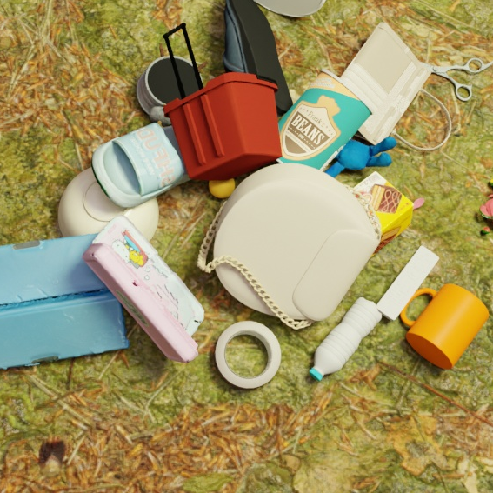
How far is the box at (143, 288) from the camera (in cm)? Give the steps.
Endpoints: (95, 235), (197, 354)
Real size ≈ 21.4 cm
Apparent size = √((197 - 95)² + (354 - 235)²) = 157 px
Focal length ≈ 800 px
Depth = focal length × real size / apparent size = 800 × 21.4 / 157 = 109.0 cm
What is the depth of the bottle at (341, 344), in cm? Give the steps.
Endpoints: (374, 303), (313, 377)
Real size ≈ 13.8 cm
Apparent size = √((374 - 313)² + (377 - 303)²) = 96 px
Depth = focal length × real size / apparent size = 800 × 13.8 / 96 = 115.0 cm
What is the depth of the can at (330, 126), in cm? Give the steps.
Endpoints: (344, 85), (280, 162)
Real size ≈ 14.6 cm
Apparent size = √((344 - 280)² + (162 - 85)²) = 100 px
Depth = focal length × real size / apparent size = 800 × 14.6 / 100 = 116.8 cm
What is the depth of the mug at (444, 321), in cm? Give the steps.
Endpoints: (465, 288), (418, 353)
Real size ≈ 11.7 cm
Apparent size = √((465 - 418)² + (353 - 288)²) = 80 px
Depth = focal length × real size / apparent size = 800 × 11.7 / 80 = 117.0 cm
